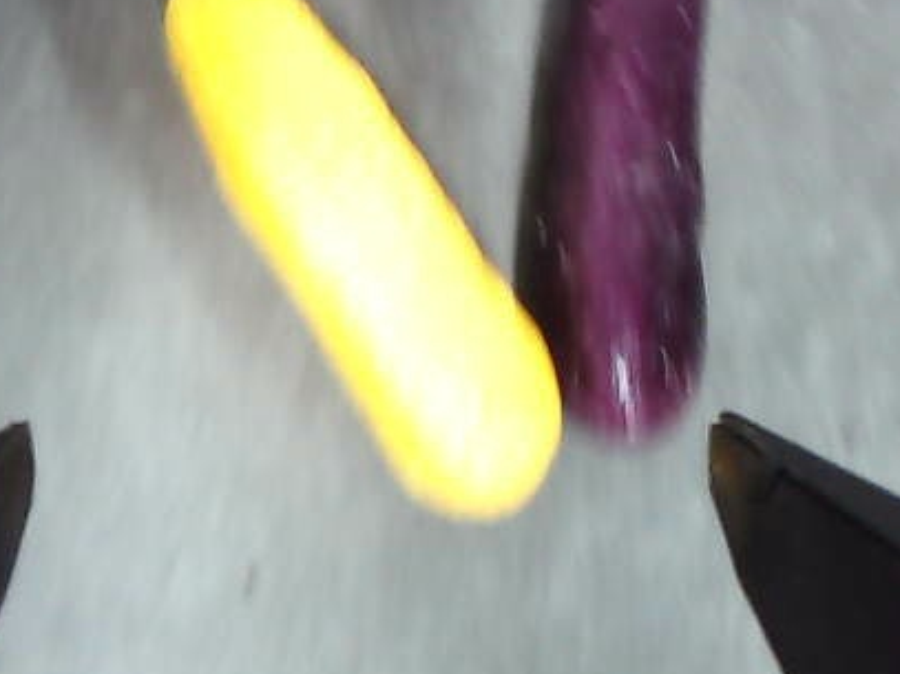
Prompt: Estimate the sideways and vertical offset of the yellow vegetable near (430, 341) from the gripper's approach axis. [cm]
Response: Right 1.2 centimetres, down 2.5 centimetres

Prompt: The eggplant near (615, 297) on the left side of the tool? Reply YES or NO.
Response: NO

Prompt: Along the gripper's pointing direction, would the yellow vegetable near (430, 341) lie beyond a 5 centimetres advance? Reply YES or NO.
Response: YES

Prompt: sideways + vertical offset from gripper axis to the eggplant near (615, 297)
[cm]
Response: Right 5.8 centimetres, down 2.4 centimetres

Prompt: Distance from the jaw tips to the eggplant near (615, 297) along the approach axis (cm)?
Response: 10.7 centimetres

